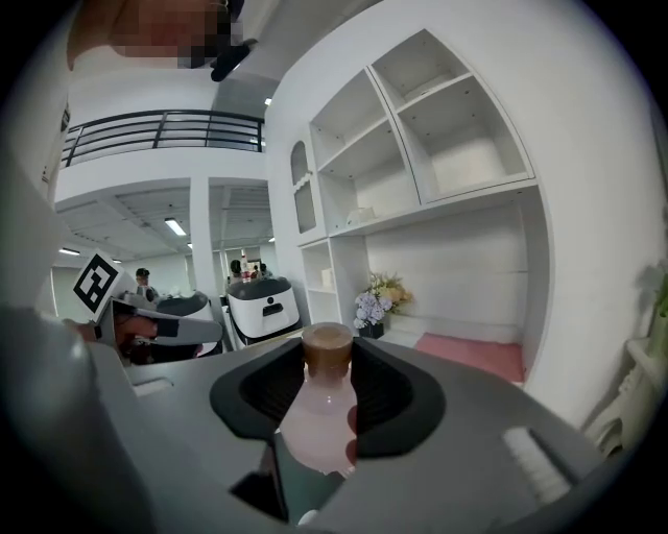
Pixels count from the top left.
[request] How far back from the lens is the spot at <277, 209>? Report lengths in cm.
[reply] It's roughly 175.3 cm from the lens.
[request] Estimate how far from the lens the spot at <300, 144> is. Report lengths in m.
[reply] The spot at <300, 144> sits about 0.730 m away.
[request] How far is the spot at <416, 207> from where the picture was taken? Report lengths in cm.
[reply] Somewhere near 38.3 cm.
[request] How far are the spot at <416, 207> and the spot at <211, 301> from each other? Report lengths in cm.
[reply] Looks like 195.2 cm.
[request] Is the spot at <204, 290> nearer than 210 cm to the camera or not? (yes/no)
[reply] Yes
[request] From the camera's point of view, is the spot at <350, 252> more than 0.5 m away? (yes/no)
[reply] Yes
